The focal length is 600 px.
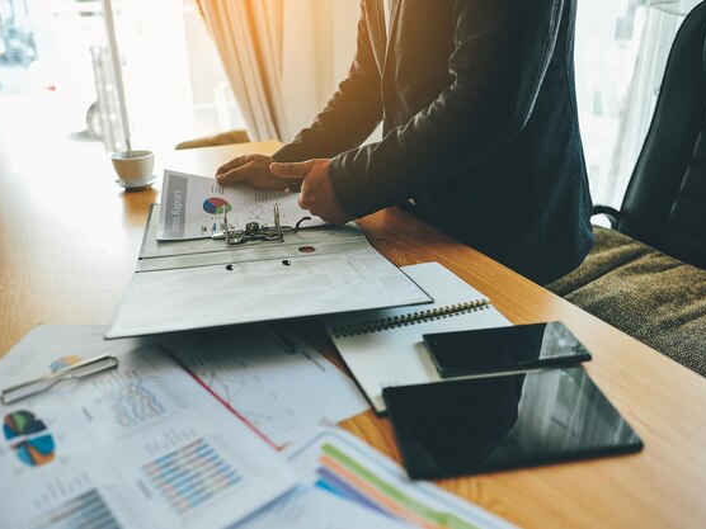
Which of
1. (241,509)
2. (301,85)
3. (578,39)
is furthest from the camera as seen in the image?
(301,85)

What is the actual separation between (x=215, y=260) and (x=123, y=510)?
17.2 inches

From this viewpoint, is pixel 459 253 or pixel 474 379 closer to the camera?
pixel 474 379

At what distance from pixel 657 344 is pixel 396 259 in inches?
19.3

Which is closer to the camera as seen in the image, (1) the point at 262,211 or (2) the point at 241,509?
(2) the point at 241,509

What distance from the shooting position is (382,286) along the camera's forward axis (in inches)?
27.3

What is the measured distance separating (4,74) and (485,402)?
11.7 ft

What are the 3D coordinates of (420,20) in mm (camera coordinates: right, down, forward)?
(107, -384, 947)

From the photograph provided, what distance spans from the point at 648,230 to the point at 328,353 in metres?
1.06

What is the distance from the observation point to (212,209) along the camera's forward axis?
3.33 ft

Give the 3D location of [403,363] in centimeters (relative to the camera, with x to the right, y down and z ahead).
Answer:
(5, 10, 58)

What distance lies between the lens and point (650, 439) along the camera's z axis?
489 mm

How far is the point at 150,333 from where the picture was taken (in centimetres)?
57

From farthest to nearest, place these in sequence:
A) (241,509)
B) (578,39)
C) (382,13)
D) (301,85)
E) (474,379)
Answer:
(301,85), (578,39), (382,13), (474,379), (241,509)

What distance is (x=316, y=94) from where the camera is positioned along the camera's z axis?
2.96 m

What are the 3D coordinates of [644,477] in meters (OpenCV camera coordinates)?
(0.22, 0.16, 0.45)

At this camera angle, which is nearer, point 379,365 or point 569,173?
point 379,365

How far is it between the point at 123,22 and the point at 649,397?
3050 mm

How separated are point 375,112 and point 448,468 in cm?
100

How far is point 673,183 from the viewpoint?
131 cm

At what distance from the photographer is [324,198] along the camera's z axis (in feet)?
3.02

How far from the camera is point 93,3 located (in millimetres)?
2970

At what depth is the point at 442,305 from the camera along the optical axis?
70 cm
